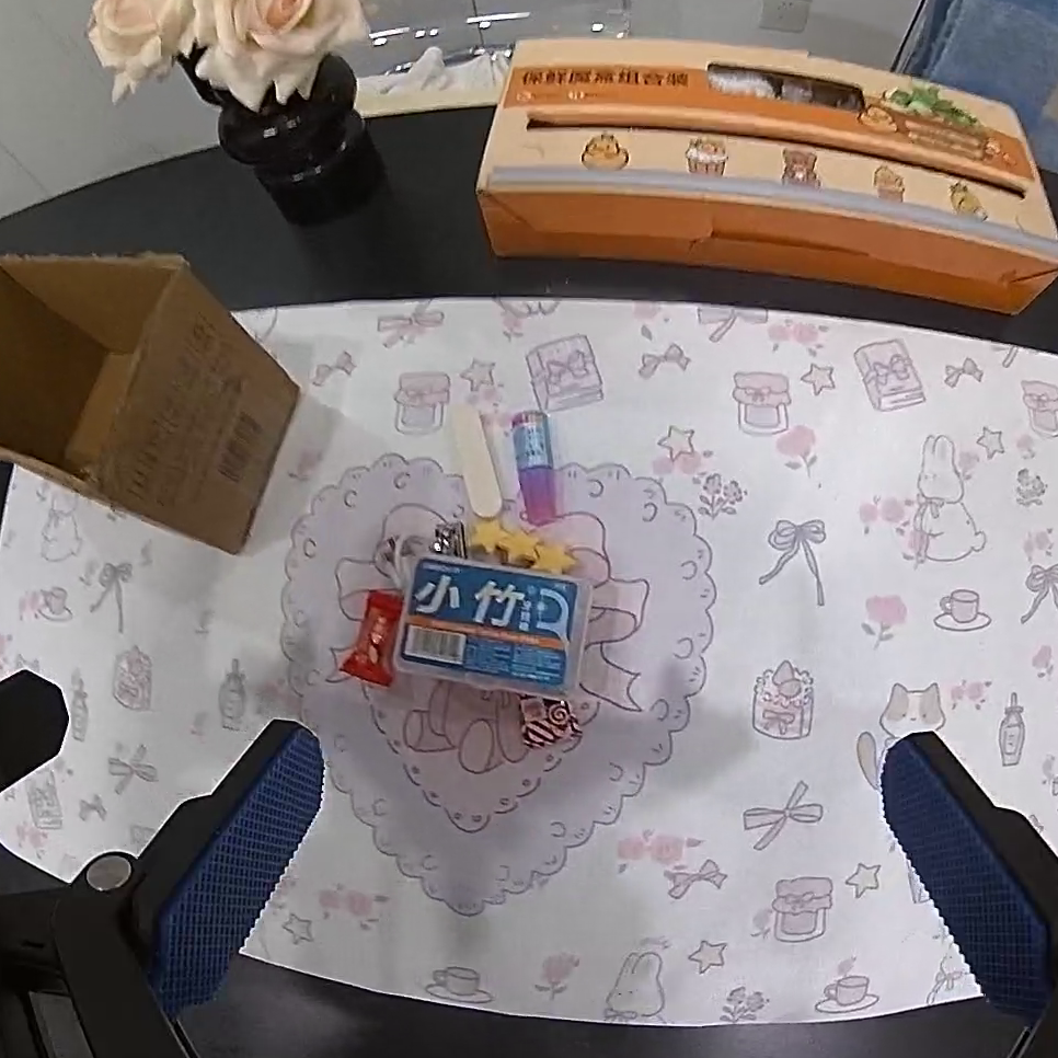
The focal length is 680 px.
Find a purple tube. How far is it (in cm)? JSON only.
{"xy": [532, 446], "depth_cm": 33.4}
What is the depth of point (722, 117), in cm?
31.7
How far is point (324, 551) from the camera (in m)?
0.34
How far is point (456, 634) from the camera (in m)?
0.29
